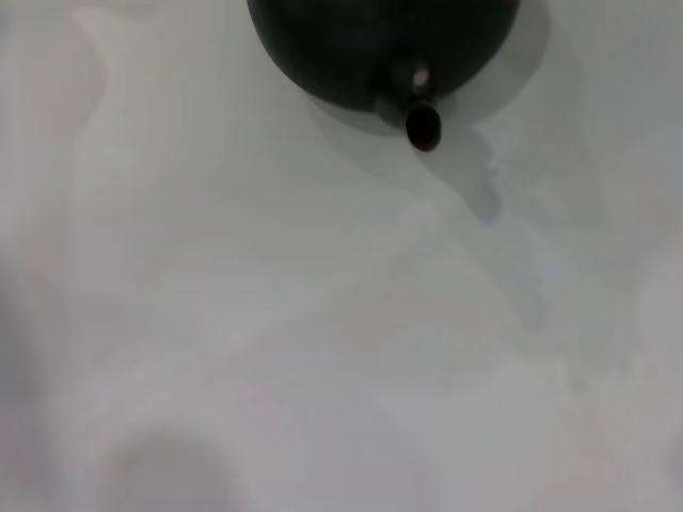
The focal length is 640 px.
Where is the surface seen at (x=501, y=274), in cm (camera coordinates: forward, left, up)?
(30.4, -7.1, -0.8)

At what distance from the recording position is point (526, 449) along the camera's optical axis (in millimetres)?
281

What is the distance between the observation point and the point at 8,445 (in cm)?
30.5

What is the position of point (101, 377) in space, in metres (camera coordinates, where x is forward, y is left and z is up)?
(0.310, 0.117, -0.057)

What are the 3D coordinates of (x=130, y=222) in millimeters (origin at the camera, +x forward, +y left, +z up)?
(331, 111, 18)

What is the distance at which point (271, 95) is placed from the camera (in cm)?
34.1

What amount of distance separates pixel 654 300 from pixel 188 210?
0.226m

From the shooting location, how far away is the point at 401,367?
0.297m

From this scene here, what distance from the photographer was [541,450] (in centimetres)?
28.0

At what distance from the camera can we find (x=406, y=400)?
0.958 feet

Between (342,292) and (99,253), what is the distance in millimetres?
125

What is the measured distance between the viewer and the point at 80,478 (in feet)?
0.975

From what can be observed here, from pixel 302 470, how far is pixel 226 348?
0.067 metres

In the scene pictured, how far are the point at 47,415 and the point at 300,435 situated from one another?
4.75 inches

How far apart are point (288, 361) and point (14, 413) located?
0.132 metres

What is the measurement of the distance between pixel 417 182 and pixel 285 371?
0.112 metres

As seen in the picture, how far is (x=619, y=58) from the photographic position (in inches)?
12.71

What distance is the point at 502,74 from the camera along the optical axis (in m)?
0.328
